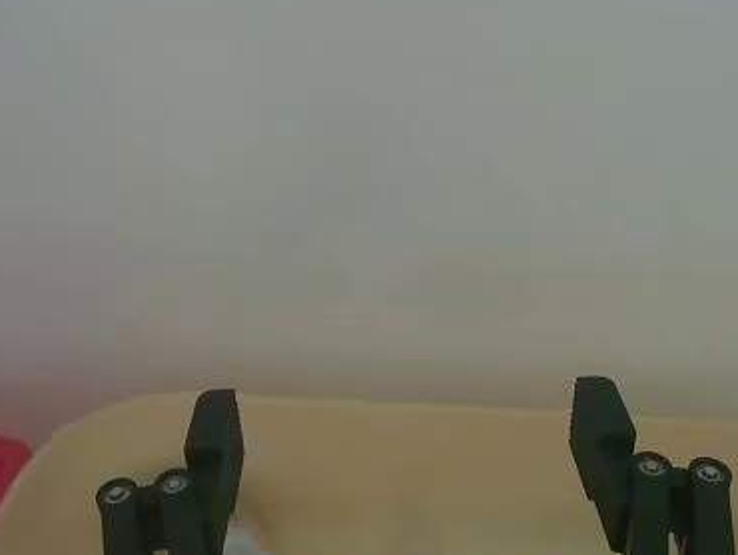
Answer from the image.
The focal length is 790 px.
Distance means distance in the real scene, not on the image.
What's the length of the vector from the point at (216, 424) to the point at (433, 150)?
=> 14.2 centimeters
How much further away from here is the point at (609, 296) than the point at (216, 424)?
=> 14.5 centimeters
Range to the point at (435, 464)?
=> 32.5 centimeters
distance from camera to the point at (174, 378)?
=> 36.0 centimeters
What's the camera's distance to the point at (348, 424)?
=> 31.7 centimeters
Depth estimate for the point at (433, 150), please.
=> 27.2 centimeters
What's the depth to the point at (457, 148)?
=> 27.0 centimeters
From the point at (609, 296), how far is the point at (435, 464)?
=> 9.8 centimeters
